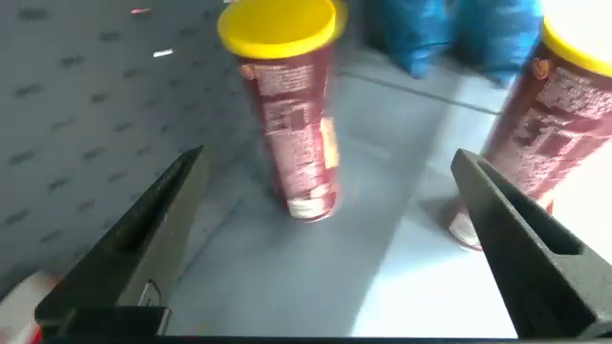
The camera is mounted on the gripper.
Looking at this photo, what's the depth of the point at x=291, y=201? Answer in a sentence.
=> The point at x=291, y=201 sits about 31.6 centimeters away.
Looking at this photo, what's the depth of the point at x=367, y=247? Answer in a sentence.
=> The point at x=367, y=247 sits about 31.0 centimeters away.
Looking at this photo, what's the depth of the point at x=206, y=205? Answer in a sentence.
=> The point at x=206, y=205 sits about 30.6 centimeters away.
